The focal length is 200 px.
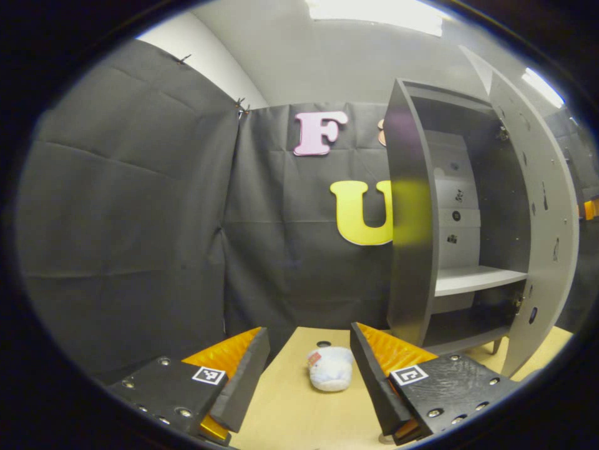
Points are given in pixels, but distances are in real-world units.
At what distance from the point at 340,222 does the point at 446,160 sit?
0.59 m

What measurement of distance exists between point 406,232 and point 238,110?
1.32 metres

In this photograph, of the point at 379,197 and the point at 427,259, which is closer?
the point at 427,259

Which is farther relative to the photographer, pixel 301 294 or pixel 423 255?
pixel 301 294

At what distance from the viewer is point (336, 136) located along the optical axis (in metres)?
0.98

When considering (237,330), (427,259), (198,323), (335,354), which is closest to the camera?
(427,259)

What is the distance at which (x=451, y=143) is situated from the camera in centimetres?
63.0

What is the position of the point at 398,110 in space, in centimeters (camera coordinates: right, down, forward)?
(30.5, -41.1, 47.4)

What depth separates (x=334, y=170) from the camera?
949mm

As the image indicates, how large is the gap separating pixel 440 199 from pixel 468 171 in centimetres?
23.8

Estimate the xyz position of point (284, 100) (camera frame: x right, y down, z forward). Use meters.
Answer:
(-0.255, -2.111, 2.453)

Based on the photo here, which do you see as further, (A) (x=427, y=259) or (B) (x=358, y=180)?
(B) (x=358, y=180)

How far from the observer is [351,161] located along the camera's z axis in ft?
3.08

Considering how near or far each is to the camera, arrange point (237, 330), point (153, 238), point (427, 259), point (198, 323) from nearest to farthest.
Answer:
point (427, 259) → point (153, 238) → point (198, 323) → point (237, 330)

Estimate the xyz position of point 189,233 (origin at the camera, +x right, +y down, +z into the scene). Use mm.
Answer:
(-480, 40, 780)

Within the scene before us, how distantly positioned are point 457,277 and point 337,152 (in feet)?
2.79

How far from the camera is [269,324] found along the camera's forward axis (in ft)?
3.08

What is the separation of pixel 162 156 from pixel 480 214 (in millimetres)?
1322

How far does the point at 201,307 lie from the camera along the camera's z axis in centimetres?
76.8

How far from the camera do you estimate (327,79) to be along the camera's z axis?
1859 millimetres

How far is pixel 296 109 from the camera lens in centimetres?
107.0

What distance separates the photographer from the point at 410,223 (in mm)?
497

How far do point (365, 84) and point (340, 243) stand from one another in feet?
7.94
